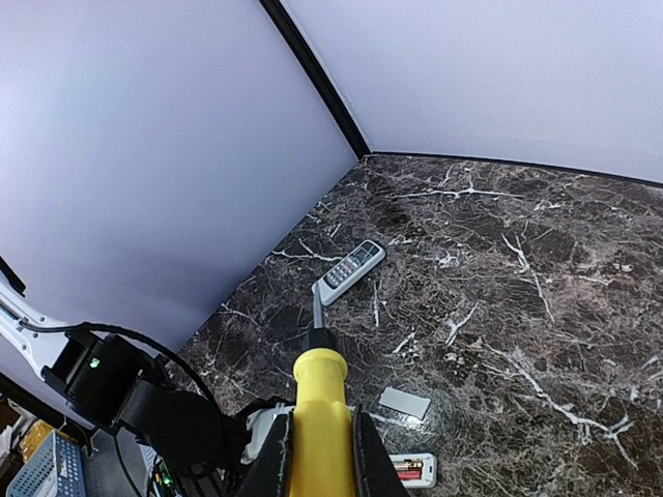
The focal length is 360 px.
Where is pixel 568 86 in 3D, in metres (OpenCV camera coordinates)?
(0.371, -0.245, 0.406)

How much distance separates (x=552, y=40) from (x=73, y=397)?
2.296ft

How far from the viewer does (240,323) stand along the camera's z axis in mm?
662

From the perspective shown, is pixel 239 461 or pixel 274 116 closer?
pixel 239 461

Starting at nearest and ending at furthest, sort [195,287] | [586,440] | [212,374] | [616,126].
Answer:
[586,440]
[616,126]
[212,374]
[195,287]

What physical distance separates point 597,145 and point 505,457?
47.8 cm

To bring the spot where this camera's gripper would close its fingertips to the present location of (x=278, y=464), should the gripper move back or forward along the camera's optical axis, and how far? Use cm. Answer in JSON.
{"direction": "back", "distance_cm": 2.6}

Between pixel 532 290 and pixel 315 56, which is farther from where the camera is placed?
pixel 315 56

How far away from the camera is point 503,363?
35.3 cm

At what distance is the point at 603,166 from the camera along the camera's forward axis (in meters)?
0.445

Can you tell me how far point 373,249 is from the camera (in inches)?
23.20

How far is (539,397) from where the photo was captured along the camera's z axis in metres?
0.303

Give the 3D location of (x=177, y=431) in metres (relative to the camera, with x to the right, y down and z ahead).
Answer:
(-0.102, 0.129, 0.214)

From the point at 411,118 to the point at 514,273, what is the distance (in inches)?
17.14

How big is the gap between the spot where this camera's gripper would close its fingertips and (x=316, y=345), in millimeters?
34

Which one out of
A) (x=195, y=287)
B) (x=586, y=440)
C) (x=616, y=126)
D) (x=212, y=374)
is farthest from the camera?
(x=195, y=287)

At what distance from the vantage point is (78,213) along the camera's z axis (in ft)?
1.871

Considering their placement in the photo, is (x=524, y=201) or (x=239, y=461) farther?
(x=524, y=201)

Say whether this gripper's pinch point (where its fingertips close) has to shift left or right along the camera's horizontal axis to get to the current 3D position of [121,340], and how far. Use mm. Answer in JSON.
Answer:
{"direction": "left", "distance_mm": 184}

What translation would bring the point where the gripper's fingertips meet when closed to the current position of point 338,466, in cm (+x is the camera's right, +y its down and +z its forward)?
(0.3, -0.6, -2.8)

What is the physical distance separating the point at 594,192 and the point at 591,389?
0.313m

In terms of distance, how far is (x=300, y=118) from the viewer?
2.684 feet

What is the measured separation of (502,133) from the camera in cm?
56.7

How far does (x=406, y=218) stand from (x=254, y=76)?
1.516 feet

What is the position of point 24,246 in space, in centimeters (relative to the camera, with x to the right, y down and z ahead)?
(-56.8, -0.4, 51.3)

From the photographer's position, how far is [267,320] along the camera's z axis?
0.626m

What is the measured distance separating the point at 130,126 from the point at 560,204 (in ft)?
2.527
